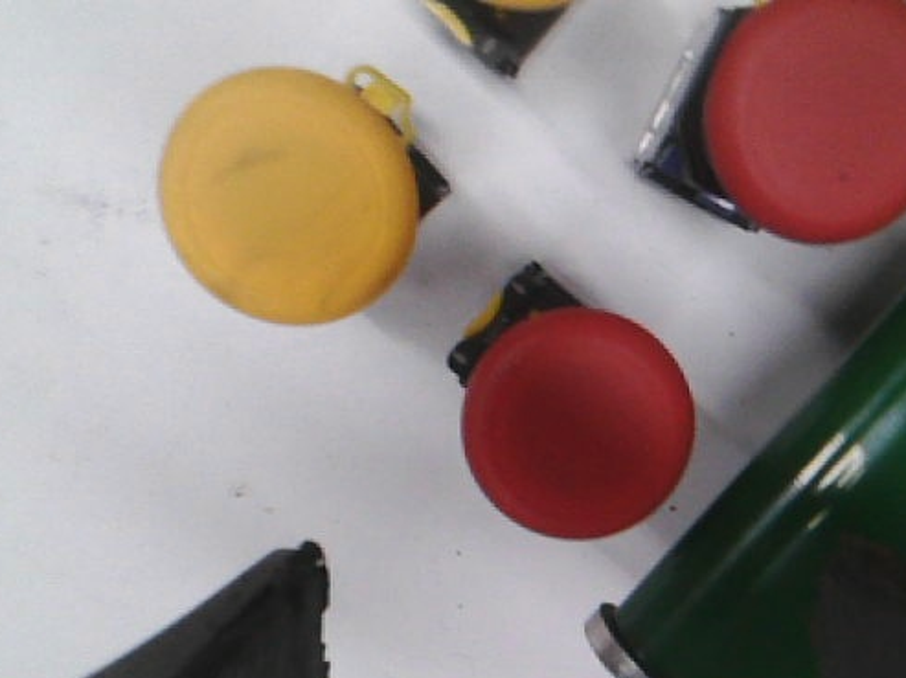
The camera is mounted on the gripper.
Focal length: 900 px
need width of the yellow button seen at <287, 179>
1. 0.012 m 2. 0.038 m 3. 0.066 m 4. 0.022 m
2

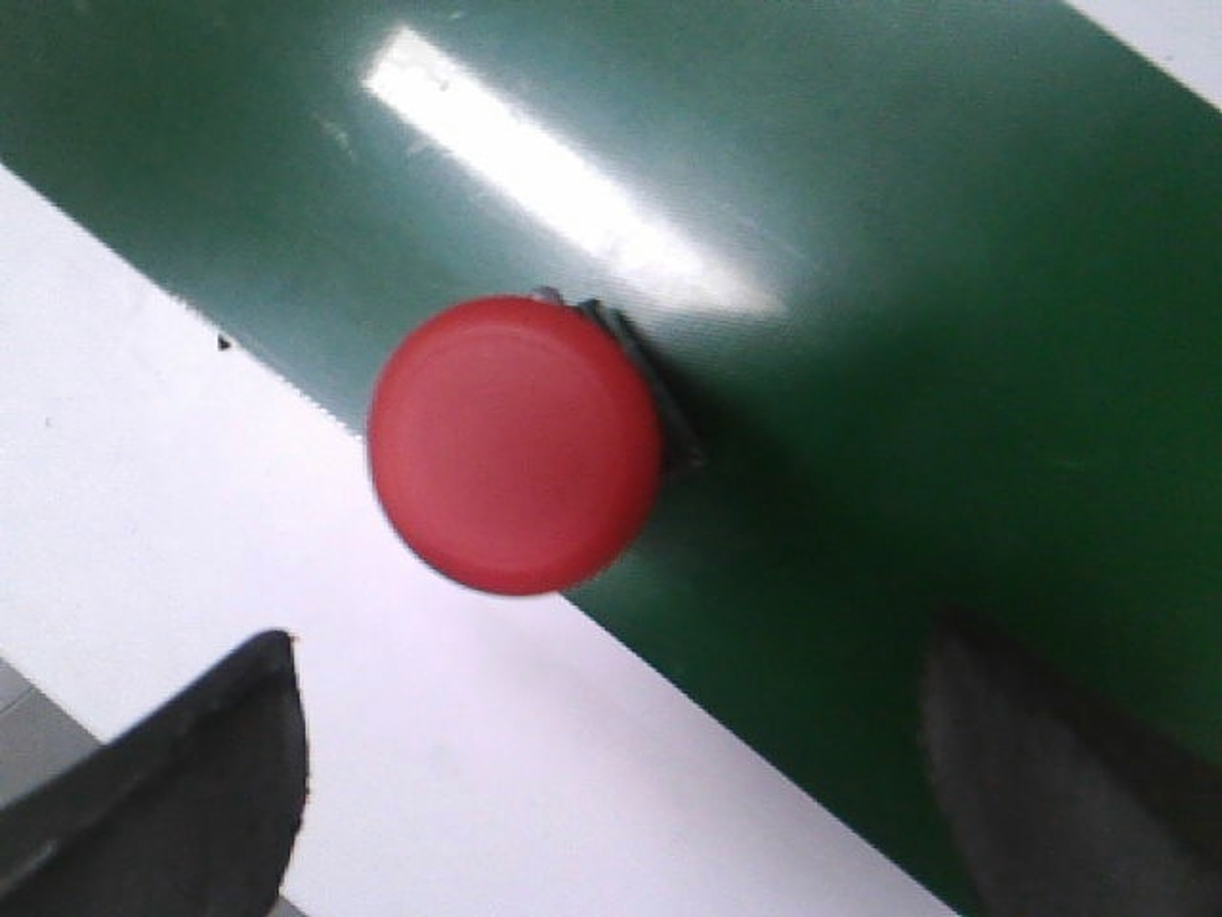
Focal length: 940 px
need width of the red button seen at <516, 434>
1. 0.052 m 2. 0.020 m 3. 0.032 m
3

